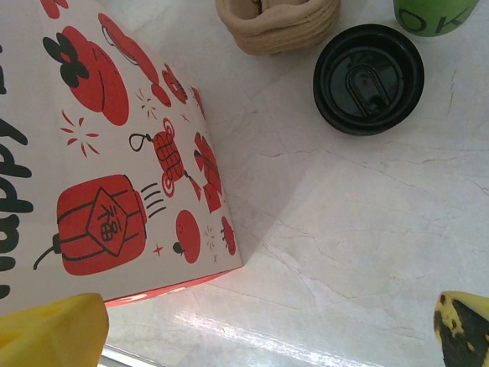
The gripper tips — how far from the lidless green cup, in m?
0.266 meters.
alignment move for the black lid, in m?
0.091 meters right and 0.032 meters up.
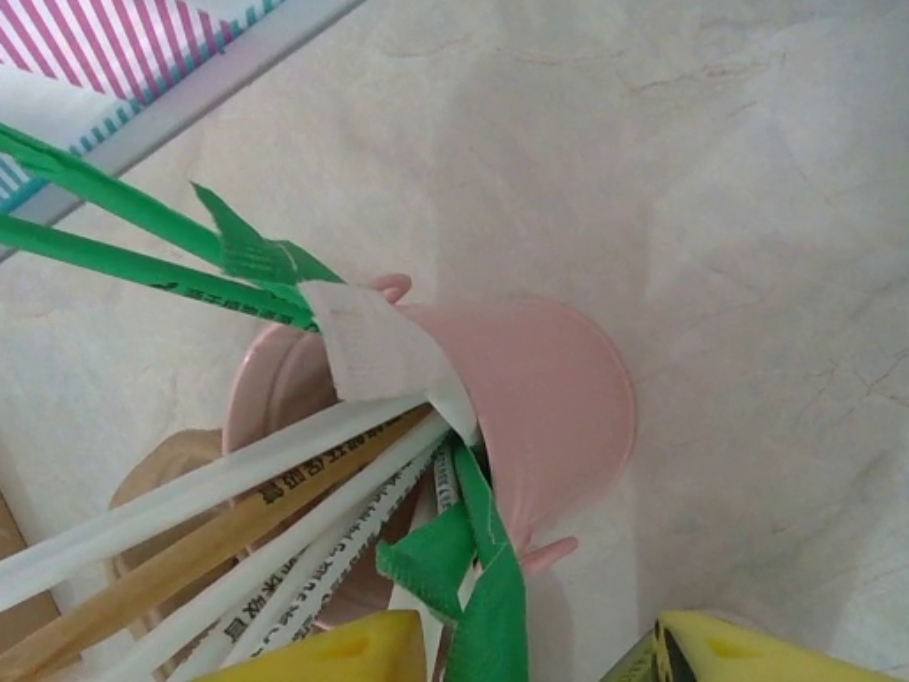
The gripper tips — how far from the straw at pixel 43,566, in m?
0.162 meters.
